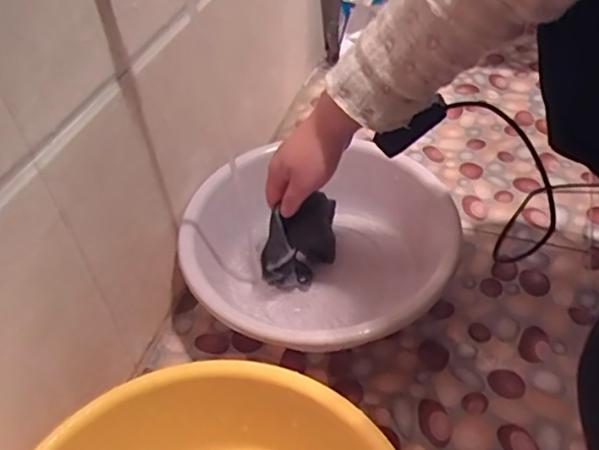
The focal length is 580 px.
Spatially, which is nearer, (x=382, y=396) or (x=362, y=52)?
(x=362, y=52)

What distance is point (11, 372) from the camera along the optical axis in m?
0.441

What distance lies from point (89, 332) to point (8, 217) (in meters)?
0.176

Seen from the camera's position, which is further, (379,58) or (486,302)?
(486,302)

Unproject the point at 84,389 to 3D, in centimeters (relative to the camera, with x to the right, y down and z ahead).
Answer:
(-19.5, 14.9, 52.1)

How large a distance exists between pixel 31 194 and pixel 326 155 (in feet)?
0.857

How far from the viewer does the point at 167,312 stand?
0.640 meters

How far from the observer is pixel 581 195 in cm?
75.4

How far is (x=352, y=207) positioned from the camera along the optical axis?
2.293 ft

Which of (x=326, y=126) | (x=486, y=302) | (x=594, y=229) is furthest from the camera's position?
(x=594, y=229)

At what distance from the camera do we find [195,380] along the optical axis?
47.3 centimetres

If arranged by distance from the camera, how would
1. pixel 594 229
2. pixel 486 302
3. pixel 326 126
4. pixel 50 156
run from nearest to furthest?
pixel 50 156 < pixel 326 126 < pixel 486 302 < pixel 594 229

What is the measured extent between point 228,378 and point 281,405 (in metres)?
0.050

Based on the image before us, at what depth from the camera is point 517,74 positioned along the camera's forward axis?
0.968m

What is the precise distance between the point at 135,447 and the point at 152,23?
1.185ft

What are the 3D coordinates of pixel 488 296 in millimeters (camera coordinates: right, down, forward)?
(214, 81, 653)

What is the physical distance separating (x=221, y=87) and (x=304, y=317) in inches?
11.56

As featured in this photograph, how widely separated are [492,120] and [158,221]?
55.5 centimetres

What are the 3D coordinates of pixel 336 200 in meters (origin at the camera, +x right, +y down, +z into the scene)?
(0.044, -0.029, 0.694)

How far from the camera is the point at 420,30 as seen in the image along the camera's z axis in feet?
1.430

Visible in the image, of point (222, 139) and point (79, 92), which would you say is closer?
point (79, 92)

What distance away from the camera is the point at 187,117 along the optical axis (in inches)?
24.00

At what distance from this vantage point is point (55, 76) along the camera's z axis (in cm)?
40.1
